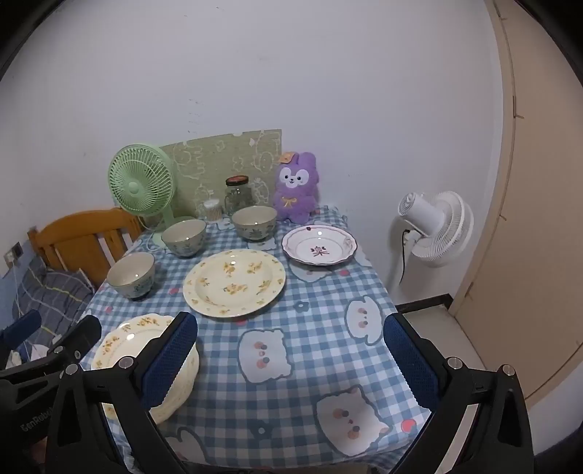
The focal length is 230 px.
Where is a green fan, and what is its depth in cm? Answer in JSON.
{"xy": [140, 177], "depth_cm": 45.0}
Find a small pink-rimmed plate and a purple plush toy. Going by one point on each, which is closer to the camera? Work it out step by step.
Small pink-rimmed plate: pixel (316, 244), depth ≈ 56.6 cm
Purple plush toy: pixel (296, 178), depth ≈ 63.9 cm
Depths: 56.6 < 63.9
Closer to the camera: small pink-rimmed plate
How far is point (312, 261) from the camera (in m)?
0.465
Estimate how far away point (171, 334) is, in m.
0.082
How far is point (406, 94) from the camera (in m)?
0.571
